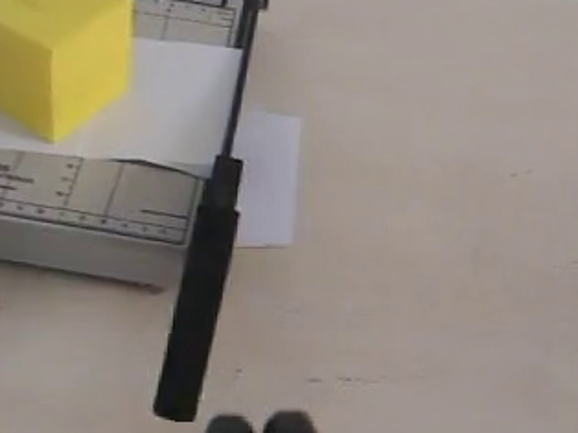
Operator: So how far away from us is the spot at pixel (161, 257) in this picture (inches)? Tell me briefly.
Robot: Around 17.0 inches.
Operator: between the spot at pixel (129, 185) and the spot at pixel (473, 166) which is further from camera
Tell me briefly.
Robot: Probably the spot at pixel (473, 166).
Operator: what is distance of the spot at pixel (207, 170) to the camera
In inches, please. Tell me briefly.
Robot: 18.2 inches or so.
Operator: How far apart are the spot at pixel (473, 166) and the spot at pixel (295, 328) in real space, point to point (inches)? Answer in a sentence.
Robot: I'd say 6.8 inches.
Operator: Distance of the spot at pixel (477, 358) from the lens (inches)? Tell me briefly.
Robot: Depth: 18.0 inches.
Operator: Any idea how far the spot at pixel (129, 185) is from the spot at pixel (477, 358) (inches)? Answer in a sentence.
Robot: I get 7.7 inches.
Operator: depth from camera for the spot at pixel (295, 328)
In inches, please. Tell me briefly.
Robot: 17.8 inches from the camera.
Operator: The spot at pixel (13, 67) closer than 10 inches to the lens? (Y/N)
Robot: N
